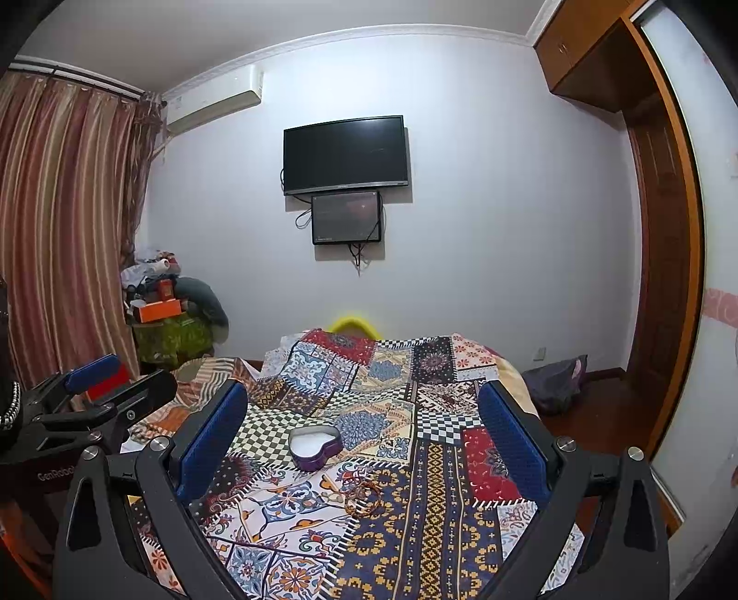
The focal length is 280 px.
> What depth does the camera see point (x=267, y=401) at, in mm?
About 681 mm
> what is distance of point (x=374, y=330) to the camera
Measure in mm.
About 1732 mm
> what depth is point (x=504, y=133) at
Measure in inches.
About 53.1 in
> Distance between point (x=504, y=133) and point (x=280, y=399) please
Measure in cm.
About 182.1 cm
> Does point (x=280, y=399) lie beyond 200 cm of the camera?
Nope
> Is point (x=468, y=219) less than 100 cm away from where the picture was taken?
Nope
